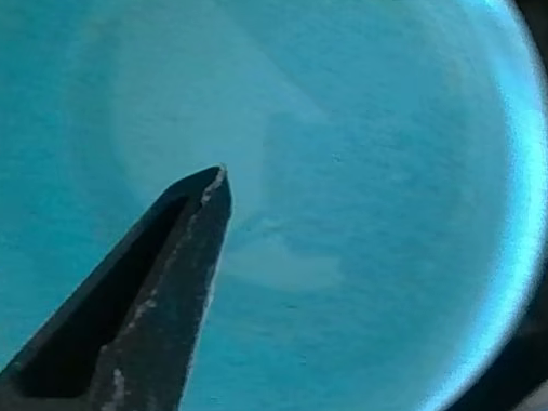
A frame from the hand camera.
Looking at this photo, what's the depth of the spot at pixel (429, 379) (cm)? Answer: 13.8 cm
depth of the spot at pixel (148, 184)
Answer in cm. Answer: 17.9 cm
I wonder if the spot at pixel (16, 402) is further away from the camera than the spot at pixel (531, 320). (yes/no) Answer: no
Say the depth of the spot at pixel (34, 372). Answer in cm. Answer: 8.3 cm
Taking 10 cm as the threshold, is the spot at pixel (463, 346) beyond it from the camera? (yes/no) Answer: yes
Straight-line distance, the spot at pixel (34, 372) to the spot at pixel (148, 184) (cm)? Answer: 9.9 cm
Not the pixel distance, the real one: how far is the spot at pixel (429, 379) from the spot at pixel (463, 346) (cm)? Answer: 1.0 cm
